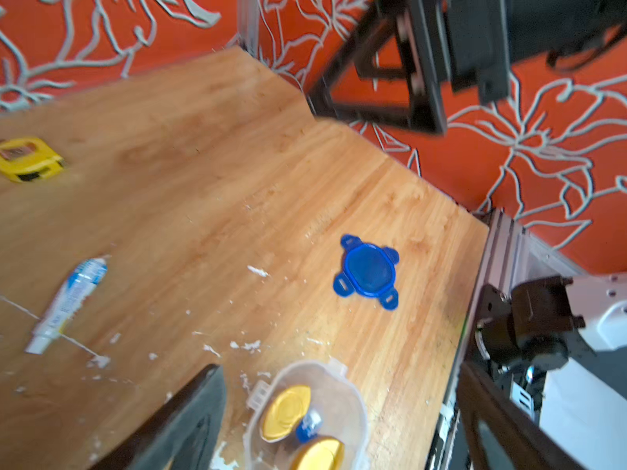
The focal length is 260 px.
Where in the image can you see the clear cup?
[361, 402]

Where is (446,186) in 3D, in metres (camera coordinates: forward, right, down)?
(0.616, 0.328, -0.112)

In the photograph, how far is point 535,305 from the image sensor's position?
0.294 meters

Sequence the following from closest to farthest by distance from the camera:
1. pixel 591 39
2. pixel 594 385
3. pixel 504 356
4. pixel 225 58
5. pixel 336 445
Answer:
pixel 591 39
pixel 336 445
pixel 504 356
pixel 594 385
pixel 225 58

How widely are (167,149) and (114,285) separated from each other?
0.218 m

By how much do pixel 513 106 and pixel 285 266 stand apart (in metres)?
0.492

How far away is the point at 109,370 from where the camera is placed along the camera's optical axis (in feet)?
0.951

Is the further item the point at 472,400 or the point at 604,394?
the point at 604,394

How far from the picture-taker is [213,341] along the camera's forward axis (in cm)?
31.9

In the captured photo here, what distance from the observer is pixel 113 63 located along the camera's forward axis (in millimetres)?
513

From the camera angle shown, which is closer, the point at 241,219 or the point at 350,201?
the point at 241,219

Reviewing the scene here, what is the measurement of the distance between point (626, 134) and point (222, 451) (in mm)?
703

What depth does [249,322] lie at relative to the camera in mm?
337

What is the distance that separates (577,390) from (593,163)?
0.364 metres

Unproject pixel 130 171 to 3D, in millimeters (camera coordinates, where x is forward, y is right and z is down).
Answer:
(412, -263, -87)

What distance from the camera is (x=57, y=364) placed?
28.6 cm

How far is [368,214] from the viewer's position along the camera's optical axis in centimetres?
46.9

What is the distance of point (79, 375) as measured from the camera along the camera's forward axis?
0.284 metres
